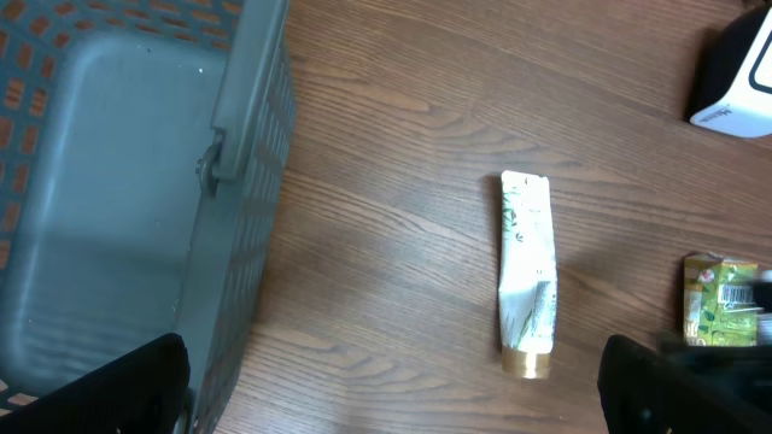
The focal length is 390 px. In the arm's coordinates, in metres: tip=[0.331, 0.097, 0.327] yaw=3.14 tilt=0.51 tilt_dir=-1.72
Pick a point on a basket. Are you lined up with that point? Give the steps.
Basket: at (148, 103)
Where the gripper would land: (360, 262)
Error right in the picture ≈ -0.222 m
Error up in the picture ≈ 0.166 m
Picture right, in the arm's axes = (cos(yaw), sin(yaw)) = (cos(3.14), sin(3.14)) = (-1.000, 0.002)
Picture up, in the arm's axes = (-sin(yaw), cos(yaw)) = (-0.002, -1.000)
Move = error right × picture right + error up × picture up = -0.222 × (-1.000, 0.002) + 0.166 × (-0.002, -1.000) = (0.222, -0.166) m
Target = tip + move = (0.331, 0.097) + (0.222, -0.166) = (0.553, -0.069) m
Distance to move = √(0.222² + (-0.166)²) = 0.277 m
Lined up (within 0.02 m)? 0.277 ≥ 0.02, so no
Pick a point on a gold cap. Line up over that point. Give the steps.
Gold cap: at (526, 365)
Where the gripper would land: (360, 262)
Error right in the picture ≈ 0.166 m
Error up in the picture ≈ -0.100 m
Picture right, in the arm's axes = (cos(yaw), sin(yaw)) = (cos(3.14), sin(3.14)) = (-1.000, 0.002)
Picture up, in the arm's axes = (-sin(yaw), cos(yaw)) = (-0.002, -1.000)
Move = error right × picture right + error up × picture up = 0.166 × (-1.000, 0.002) + (-0.100) × (-0.002, -1.000) = (-0.166, 0.100) m
Target = tip + move = (0.331, 0.097) + (-0.166, 0.100) = (0.165, 0.197) m
Distance to move = √((-0.166)² + 0.100²) = 0.194 m
Lined up to begin with (within 0.02 m)? 0.194 ≥ 0.02, so no
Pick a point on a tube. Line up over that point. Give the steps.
Tube: at (528, 270)
Where the gripper would land: (360, 262)
Error right in the picture ≈ 0.171 m
Error up in the picture ≈ -0.005 m
Picture right, in the arm's axes = (cos(yaw), sin(yaw)) = (cos(3.14), sin(3.14)) = (-1.000, 0.002)
Picture up, in the arm's axes = (-sin(yaw), cos(yaw)) = (-0.002, -1.000)
Move = error right × picture right + error up × picture up = 0.171 × (-1.000, 0.002) + (-0.005) × (-0.002, -1.000) = (-0.171, 0.005) m
Target = tip + move = (0.331, 0.097) + (-0.171, 0.005) = (0.160, 0.102) m
Distance to move = √((-0.171)² + 0.005²) = 0.171 m
Lined up to begin with (within 0.02 m)? 0.171 ≥ 0.02, so no
